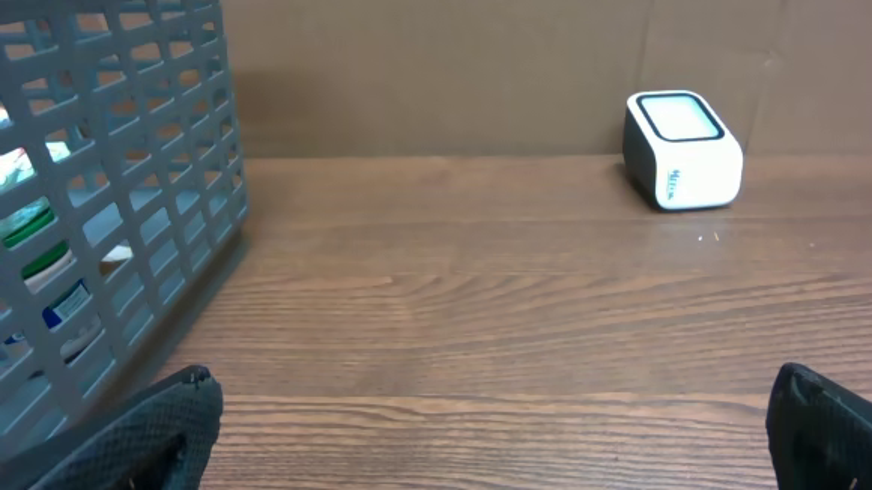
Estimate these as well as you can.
Q: Align with the basket at x=145, y=199: left or right?
A: left
Q: In the direction the gripper is pointing, how far off is the basket at x=145, y=199? Measure in cm. Leave out the unit.
A: 19.2
